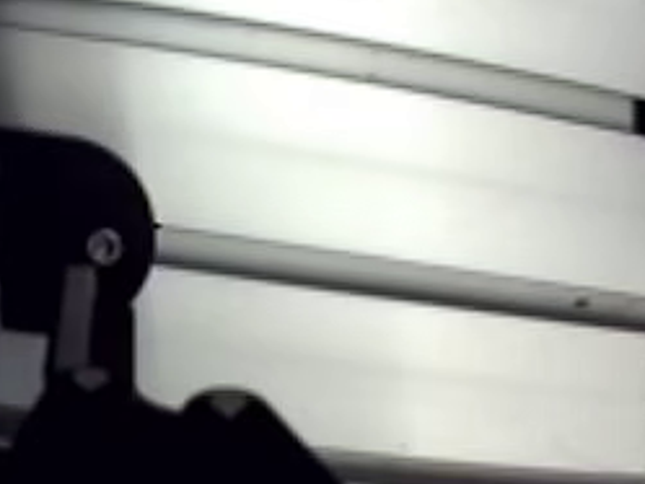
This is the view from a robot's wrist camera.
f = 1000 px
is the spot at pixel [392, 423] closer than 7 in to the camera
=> Nope
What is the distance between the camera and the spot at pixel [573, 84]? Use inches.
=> About 9.5 in
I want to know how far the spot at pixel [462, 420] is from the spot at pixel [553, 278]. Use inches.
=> About 1.7 in
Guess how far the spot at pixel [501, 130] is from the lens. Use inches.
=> About 9.4 in
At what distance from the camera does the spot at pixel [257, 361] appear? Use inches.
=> About 9.4 in
